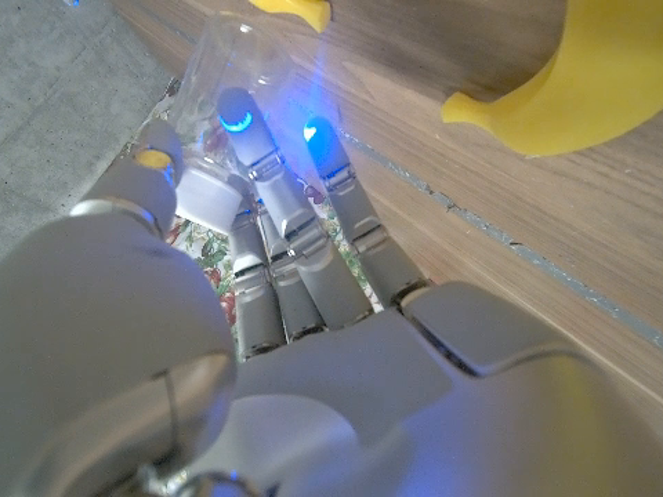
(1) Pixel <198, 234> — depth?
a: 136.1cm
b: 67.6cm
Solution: b
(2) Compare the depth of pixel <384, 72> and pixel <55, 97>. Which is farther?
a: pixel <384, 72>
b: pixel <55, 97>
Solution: b
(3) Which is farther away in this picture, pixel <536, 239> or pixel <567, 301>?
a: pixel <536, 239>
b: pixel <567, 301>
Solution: b
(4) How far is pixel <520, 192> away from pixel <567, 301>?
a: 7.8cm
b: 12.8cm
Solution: b
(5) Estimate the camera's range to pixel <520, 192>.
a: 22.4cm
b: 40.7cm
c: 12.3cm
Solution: a
